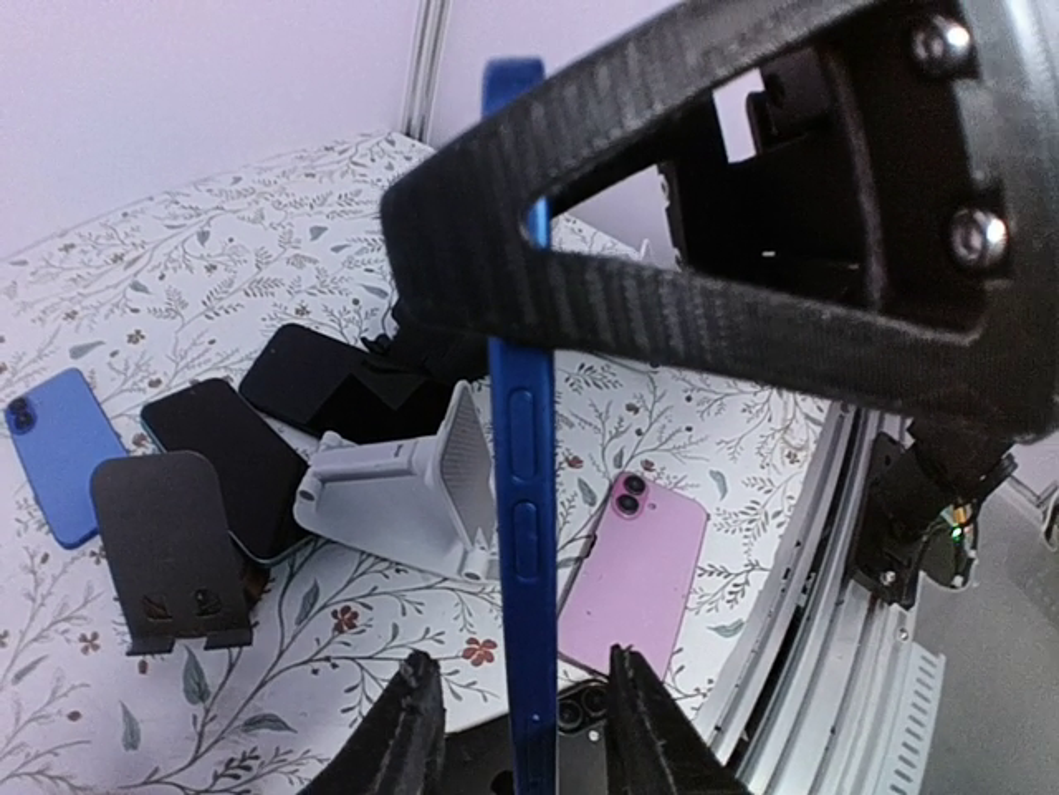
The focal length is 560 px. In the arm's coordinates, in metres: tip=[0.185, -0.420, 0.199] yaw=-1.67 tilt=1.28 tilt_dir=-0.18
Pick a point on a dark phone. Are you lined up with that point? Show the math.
Dark phone: at (480, 762)
Spot straight below the gripper: (526, 675)
Offset right in the image: about 0.022 m (as if seen from straight overhead; perspective puts the point's pixel left of the landing spot)
Offset up in the image: about 0.015 m (as if seen from straight overhead; perspective puts the point's pixel below the landing spot)
Image right, in the arm's axes = (cos(yaw), sin(yaw)) = (cos(-1.67), sin(-1.67)) = (-0.099, -0.995)
Image up, in the arm's axes = (-sin(yaw), cos(yaw)) = (0.995, -0.099)
Move = offset right * image right + offset up * image up = 0.022 * (-0.099, -0.995) + 0.015 * (0.995, -0.099) = (0.013, -0.023) m
Goal = tip + move = (0.185, -0.420) + (0.013, -0.023) = (0.198, -0.443) m
Distance to move = sqrt(0.013^2 + (-0.023)^2) = 0.026 m
Lined up (within 0.02 m)? 0.026 >= 0.02, so no
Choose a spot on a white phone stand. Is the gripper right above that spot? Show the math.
White phone stand: at (409, 501)
Spot straight below the gripper: (526, 675)
Offset right in the image: about -0.028 m
Offset up in the image: about 0.136 m
Image right, in the arm's axes = (cos(yaw), sin(yaw)) = (cos(-1.67), sin(-1.67)) = (-0.099, -0.995)
Image up, in the arm's axes = (-sin(yaw), cos(yaw)) = (0.995, -0.099)
Move = offset right * image right + offset up * image up = -0.028 * (-0.099, -0.995) + 0.136 * (0.995, -0.099) = (0.138, 0.014) m
Goal = tip + move = (0.185, -0.420) + (0.138, 0.014) = (0.323, -0.406) m
Distance to move = sqrt(0.138^2 + 0.014^2) = 0.139 m
Lined up (within 0.02 m)? 0.139 >= 0.02, so no
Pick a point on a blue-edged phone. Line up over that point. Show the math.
Blue-edged phone: at (60, 429)
Spot straight below the gripper: (526, 675)
Offset right in the image: about -0.279 m
Offset up in the image: about 0.163 m
Image right, in the arm's axes = (cos(yaw), sin(yaw)) = (cos(-1.67), sin(-1.67)) = (-0.099, -0.995)
Image up, in the arm's axes = (-sin(yaw), cos(yaw)) = (0.995, -0.099)
Move = offset right * image right + offset up * image up = -0.279 * (-0.099, -0.995) + 0.163 * (0.995, -0.099) = (0.190, 0.261) m
Goal = tip + move = (0.185, -0.420) + (0.190, 0.261) = (0.375, -0.159) m
Distance to move = sqrt(0.190^2 + 0.261^2) = 0.323 m
Lined up before moving (within 0.02 m)? 0.323 >= 0.02, so no
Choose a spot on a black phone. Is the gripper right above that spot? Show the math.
Black phone: at (204, 418)
Spot straight below the gripper: (526, 675)
Offset right in the image: about -0.170 m
Offset up in the image: about 0.192 m
Image right, in the arm's axes = (cos(yaw), sin(yaw)) = (cos(-1.67), sin(-1.67)) = (-0.099, -0.995)
Image up, in the arm's axes = (-sin(yaw), cos(yaw)) = (0.995, -0.099)
Move = offset right * image right + offset up * image up = -0.170 * (-0.099, -0.995) + 0.192 * (0.995, -0.099) = (0.208, 0.150) m
Goal = tip + move = (0.185, -0.420) + (0.208, 0.150) = (0.393, -0.270) m
Distance to move = sqrt(0.208^2 + 0.150^2) = 0.256 m
Lined up (within 0.02 m)? 0.256 >= 0.02, so no
